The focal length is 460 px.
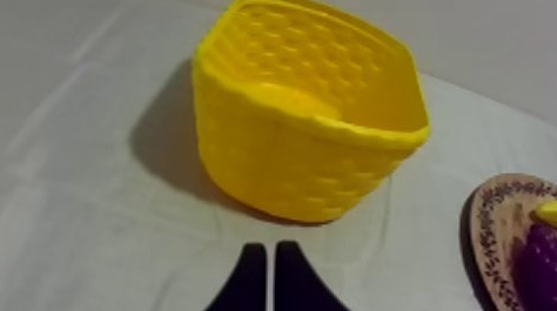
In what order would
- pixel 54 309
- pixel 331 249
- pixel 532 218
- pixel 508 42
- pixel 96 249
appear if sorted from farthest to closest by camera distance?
pixel 508 42, pixel 532 218, pixel 331 249, pixel 96 249, pixel 54 309

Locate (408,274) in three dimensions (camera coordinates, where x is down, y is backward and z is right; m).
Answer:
(0.101, -0.367, 0.111)

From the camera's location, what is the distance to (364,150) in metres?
0.319

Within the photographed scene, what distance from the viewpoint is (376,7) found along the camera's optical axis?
0.665 metres

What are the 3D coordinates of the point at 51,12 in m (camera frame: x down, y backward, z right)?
(-0.203, -0.558, -0.318)

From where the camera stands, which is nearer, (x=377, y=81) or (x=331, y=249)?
(x=331, y=249)

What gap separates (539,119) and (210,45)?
675 mm

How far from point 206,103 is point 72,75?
21.4 cm

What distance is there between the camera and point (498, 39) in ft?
2.208

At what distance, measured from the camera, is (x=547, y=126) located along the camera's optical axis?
73.7cm

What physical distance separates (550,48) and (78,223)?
0.754 m

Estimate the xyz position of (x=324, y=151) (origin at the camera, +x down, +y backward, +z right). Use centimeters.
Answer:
(-0.2, -32.0, 3.3)

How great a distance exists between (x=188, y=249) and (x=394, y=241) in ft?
0.599

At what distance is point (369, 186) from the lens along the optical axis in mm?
359

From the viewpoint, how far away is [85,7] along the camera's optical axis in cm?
59.2

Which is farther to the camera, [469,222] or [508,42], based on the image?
[508,42]

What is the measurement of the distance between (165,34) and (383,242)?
0.392 metres

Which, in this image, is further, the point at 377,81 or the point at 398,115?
the point at 377,81

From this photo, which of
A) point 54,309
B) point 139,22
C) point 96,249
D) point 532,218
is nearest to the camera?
point 54,309

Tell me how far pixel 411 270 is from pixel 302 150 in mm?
150

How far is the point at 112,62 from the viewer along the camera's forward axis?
0.491m

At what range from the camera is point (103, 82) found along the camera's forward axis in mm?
457

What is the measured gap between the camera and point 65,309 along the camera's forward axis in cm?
25.6
